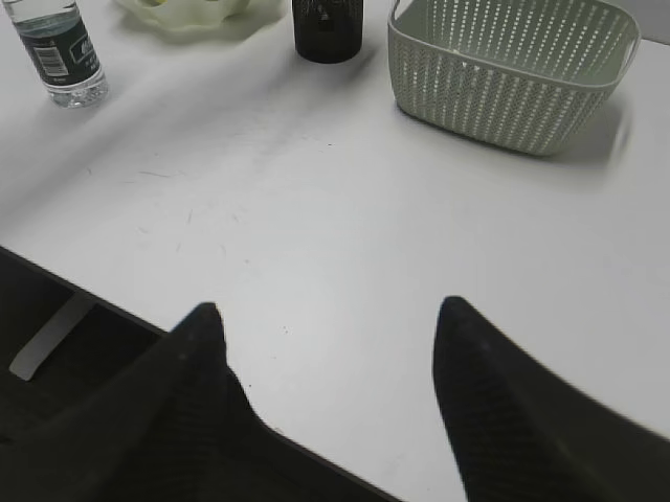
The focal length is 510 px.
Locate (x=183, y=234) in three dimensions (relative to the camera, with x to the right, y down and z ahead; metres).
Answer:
(-0.126, 0.003, 0.424)

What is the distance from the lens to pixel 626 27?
465mm

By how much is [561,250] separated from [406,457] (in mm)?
207

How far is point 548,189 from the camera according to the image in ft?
1.48

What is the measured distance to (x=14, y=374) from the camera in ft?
3.49

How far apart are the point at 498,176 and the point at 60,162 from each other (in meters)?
0.40

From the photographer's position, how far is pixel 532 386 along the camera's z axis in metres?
0.08

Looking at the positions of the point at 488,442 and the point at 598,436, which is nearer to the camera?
the point at 598,436

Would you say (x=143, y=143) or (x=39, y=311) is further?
(x=39, y=311)

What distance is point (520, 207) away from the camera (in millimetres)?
440

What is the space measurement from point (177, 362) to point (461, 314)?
2.25 inches

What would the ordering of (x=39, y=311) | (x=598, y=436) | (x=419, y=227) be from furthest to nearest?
1. (x=39, y=311)
2. (x=419, y=227)
3. (x=598, y=436)

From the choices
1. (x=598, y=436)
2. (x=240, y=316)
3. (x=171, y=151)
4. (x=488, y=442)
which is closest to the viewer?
(x=598, y=436)

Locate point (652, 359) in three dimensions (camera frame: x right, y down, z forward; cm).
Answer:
(21.5, 8.7, 35.3)

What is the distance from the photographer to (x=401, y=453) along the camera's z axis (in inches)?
12.47

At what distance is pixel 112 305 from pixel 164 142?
0.18m

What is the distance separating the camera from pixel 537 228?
425 millimetres

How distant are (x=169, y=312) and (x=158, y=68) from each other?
1.018 ft

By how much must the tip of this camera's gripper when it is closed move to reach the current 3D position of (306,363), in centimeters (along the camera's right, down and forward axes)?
(-2.0, 6.5, 23.2)

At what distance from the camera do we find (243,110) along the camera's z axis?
52.2 cm

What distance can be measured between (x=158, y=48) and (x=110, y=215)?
0.809ft

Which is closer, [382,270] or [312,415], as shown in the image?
[312,415]

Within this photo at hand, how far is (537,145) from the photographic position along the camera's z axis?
1.518 feet

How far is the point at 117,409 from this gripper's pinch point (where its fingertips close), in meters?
0.06

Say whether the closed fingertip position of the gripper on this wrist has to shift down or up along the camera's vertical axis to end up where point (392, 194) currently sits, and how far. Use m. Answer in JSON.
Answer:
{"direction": "up", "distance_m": 0.059}

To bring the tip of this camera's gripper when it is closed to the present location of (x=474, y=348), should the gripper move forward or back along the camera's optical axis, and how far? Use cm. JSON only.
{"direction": "back", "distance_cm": 2.7}

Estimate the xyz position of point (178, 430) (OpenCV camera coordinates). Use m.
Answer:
(-0.027, 0.034, 0.087)
